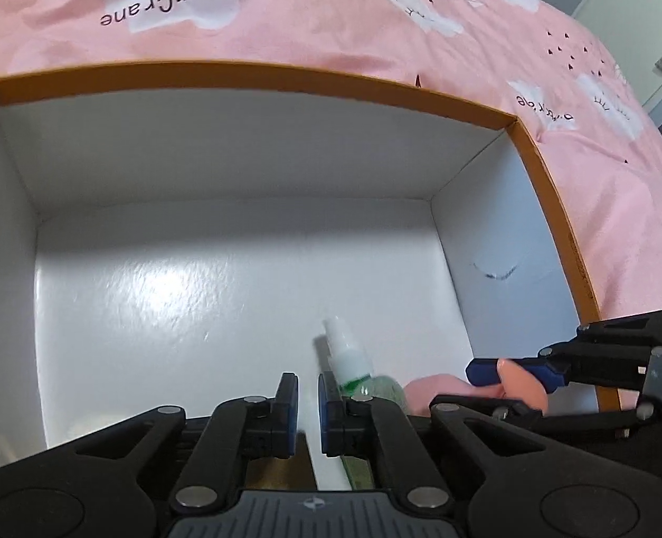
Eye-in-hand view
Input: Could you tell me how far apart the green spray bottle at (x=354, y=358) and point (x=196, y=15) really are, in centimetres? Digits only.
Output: 37.6
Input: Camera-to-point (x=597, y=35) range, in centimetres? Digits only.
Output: 165.4
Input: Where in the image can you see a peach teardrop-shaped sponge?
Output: (x=523, y=385)
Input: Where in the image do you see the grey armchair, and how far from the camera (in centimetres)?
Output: Not in the image
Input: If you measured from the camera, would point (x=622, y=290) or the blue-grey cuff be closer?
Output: No blue-grey cuff in this image
